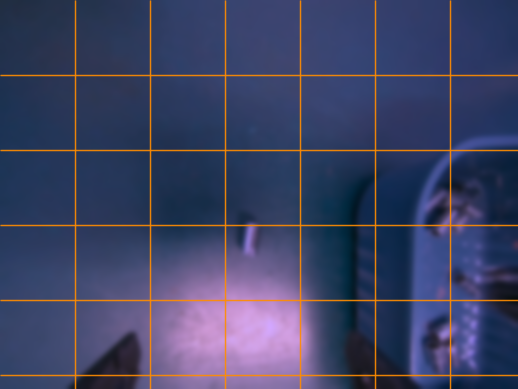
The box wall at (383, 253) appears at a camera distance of 0.150 m.
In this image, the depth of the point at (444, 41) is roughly 0.207 m.
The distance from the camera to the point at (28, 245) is 0.123 m.
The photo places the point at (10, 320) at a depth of 0.121 m.
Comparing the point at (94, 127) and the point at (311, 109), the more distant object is the point at (311, 109).
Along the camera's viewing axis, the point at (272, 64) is 0.163 m out.
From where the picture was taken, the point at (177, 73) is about 0.145 m away.
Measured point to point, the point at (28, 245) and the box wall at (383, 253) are 0.226 m apart.
